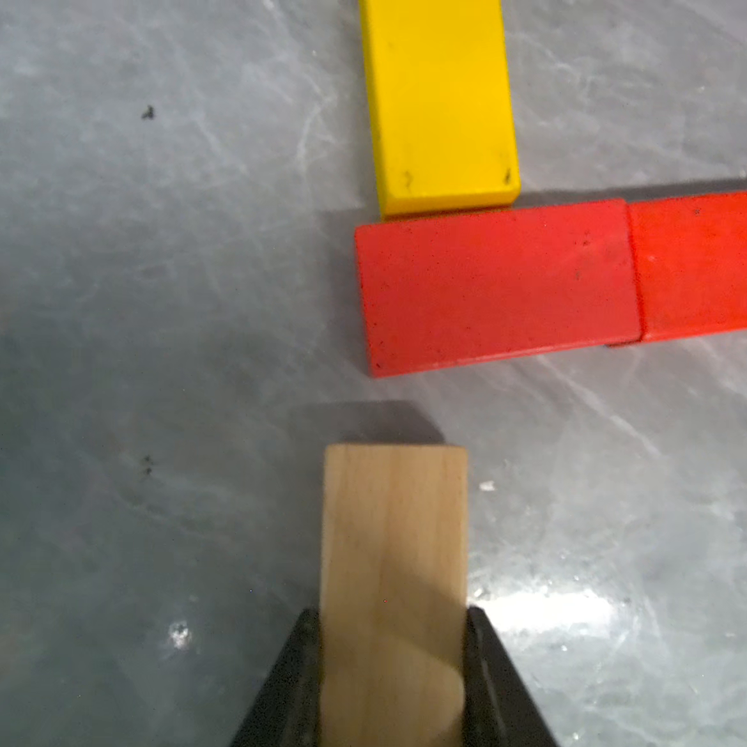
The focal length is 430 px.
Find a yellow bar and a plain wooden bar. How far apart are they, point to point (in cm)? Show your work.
Yellow bar: at (440, 100), depth ≈ 9.1 cm
Plain wooden bar: at (394, 531), depth ≈ 8.3 cm
Gap in the image plane ≈ 8.4 cm
Depth gap = 9.1 - 8.3 = 0.8 cm
Straight-line distance = sqrt(gap in the image plane^2 + depth gap^2) = sqrt(8.4^2 + 0.8^2) = 8.4 cm
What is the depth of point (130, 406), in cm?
9.6
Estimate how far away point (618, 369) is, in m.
0.109
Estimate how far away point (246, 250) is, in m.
0.099
